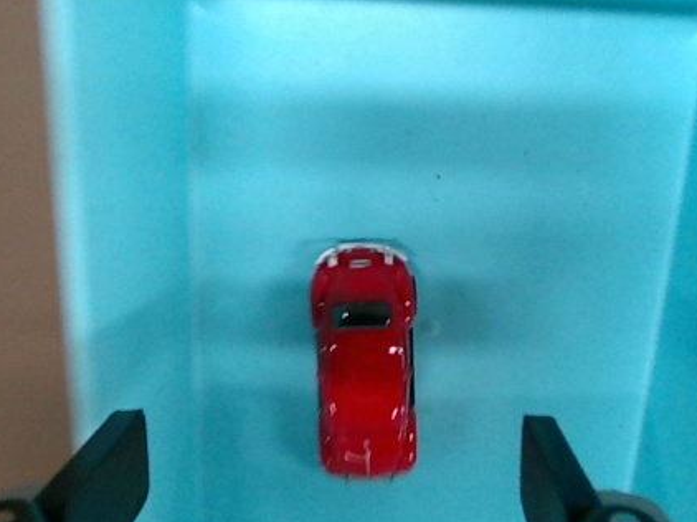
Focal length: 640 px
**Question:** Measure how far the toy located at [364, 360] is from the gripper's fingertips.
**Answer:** About 90 mm

